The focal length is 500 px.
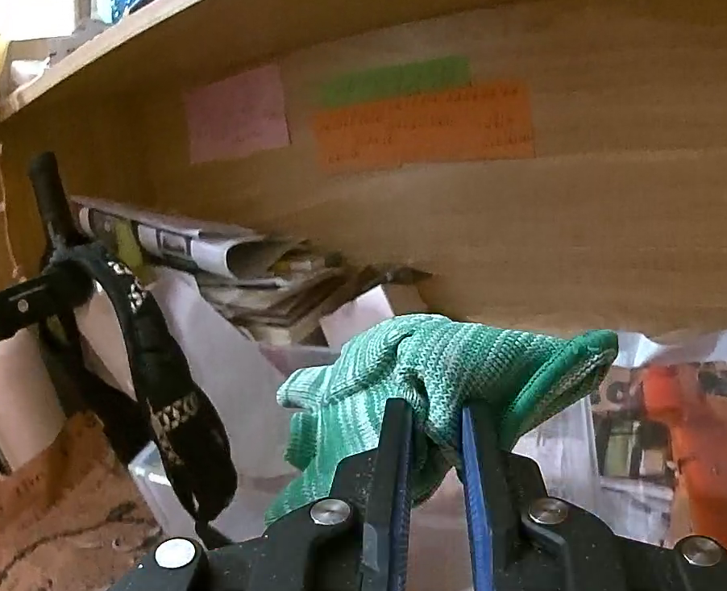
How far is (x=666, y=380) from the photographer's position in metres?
0.38

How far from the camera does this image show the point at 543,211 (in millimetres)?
394

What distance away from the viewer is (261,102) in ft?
1.58

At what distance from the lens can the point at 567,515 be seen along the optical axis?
2.78 inches

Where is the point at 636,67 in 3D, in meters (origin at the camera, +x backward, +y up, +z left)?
(-0.310, 0.178, -0.204)

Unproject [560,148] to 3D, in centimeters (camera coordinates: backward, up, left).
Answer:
(-36.7, 12.0, -15.7)

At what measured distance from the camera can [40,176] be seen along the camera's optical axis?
354mm

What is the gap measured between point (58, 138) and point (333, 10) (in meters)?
0.36

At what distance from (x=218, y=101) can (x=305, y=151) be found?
12.8 cm

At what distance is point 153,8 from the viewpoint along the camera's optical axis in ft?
0.77

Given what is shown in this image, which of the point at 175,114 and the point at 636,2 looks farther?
the point at 175,114

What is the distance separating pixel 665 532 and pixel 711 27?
1.182 ft

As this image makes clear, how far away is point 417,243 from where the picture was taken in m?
0.46

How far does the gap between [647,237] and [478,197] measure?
15.0cm

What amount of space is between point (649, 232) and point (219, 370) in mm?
382

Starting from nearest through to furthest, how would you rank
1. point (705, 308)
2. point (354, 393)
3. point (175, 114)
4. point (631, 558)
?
point (631, 558)
point (354, 393)
point (705, 308)
point (175, 114)

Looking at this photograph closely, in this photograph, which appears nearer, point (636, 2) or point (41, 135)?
point (636, 2)

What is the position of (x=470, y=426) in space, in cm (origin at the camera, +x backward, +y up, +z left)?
(-10.3, -2.8, -2.3)

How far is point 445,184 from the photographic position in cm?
42.7

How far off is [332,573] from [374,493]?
1.8 cm

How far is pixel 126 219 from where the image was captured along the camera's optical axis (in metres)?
0.43

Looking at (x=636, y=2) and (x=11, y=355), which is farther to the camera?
(x=11, y=355)

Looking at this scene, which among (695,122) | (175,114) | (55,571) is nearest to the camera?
(55,571)
